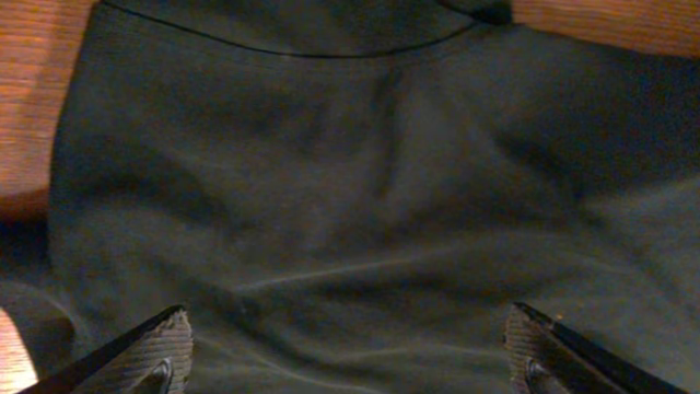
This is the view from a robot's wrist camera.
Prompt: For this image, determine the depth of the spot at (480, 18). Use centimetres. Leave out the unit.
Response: 17.9

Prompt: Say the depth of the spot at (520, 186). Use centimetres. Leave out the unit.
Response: 21.5

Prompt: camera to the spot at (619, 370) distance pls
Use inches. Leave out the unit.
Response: 2.4

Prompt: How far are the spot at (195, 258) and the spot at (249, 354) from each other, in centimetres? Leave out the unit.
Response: 7.8

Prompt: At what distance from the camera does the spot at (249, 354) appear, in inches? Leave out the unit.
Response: 9.2

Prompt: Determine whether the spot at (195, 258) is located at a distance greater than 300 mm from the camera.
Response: no

